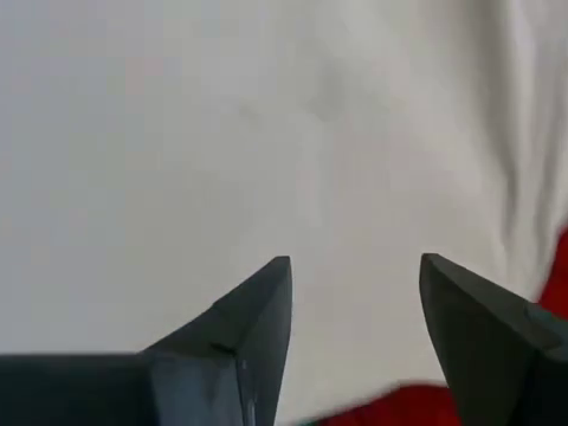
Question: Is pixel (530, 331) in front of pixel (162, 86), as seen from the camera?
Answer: Yep

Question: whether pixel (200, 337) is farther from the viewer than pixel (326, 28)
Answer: Nope

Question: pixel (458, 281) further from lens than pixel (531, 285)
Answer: Nope

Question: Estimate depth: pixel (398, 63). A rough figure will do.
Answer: From where the picture was taken, pixel (398, 63) is about 25 cm away.

